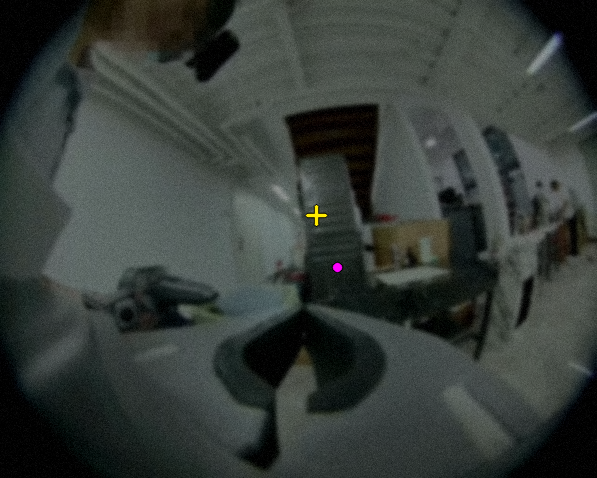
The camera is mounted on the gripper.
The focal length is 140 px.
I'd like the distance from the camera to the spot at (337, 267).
129 centimeters.
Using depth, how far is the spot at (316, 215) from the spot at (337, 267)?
53 centimeters.
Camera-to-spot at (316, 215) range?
135 centimeters.
